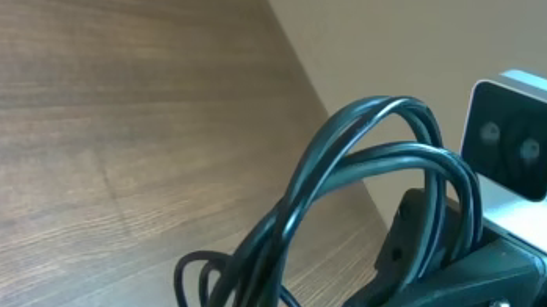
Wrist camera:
Query: Tell me the distance between the camera and the surface at (282, 235). (in cm) Leave out the unit.
Result: 12.2
Query: Tell me the distance between the camera and the surface at (174, 267). (in cm) Leave out the unit.
Result: 50.9
Query: Tell me the distance between the camera and the surface at (248, 60). (in cm) Leave out the unit.
Result: 77.4
Query: Tell me the distance between the camera and the surface at (132, 257). (in cm) Leave out the unit.
Result: 48.1
